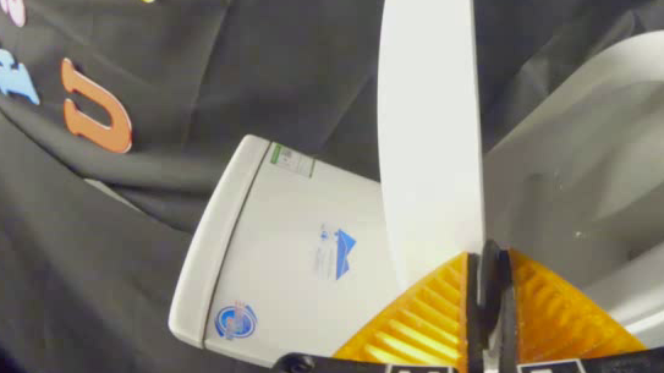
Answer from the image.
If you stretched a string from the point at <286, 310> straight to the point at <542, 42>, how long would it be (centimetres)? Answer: 89.2 cm
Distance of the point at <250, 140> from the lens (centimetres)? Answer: 59.4 cm
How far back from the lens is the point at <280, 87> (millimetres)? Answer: 1026 mm
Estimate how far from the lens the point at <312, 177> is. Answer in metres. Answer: 0.595 m
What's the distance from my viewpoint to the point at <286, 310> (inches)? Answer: 17.7 in
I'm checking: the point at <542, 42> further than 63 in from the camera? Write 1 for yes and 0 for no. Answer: 0
